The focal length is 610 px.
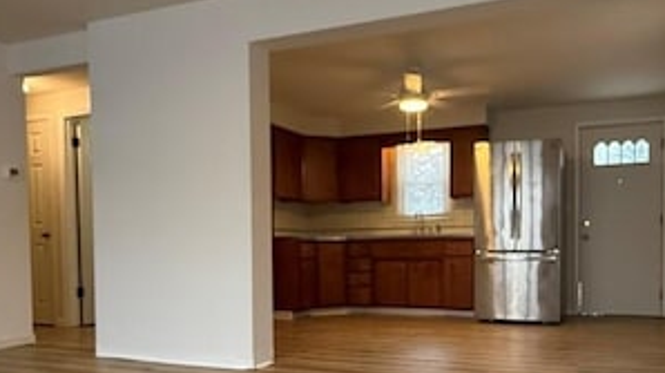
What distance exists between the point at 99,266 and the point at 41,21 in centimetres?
169

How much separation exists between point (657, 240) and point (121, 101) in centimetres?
520

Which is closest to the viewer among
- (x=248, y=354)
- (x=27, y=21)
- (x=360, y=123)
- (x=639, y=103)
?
(x=248, y=354)

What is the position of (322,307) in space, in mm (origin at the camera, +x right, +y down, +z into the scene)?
(-100, 1410, 7020)

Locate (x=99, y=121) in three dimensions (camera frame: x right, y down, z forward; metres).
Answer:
(-1.53, -0.40, 4.40)

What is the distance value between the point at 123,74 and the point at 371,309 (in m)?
3.95

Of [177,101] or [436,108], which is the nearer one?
[177,101]

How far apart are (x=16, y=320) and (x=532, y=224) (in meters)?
4.53

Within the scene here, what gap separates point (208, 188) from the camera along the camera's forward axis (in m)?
3.93

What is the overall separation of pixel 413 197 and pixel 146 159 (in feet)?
12.9

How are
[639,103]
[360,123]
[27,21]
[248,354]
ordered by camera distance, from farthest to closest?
[360,123] > [639,103] > [27,21] > [248,354]

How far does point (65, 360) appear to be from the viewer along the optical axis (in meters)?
4.18

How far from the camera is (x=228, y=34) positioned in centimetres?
395

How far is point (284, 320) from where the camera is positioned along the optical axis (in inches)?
260

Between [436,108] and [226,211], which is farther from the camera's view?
[436,108]

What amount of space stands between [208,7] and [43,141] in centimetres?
339

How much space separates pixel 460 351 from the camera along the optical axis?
4.17 meters

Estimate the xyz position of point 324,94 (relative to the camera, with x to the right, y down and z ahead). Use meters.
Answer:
(-0.05, -0.89, 6.44)

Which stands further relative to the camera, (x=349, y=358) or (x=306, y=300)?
(x=306, y=300)

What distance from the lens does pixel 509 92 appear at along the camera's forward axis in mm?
6192

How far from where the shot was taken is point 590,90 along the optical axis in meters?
6.03

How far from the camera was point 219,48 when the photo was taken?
3.97m

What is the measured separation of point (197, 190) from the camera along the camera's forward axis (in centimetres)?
397
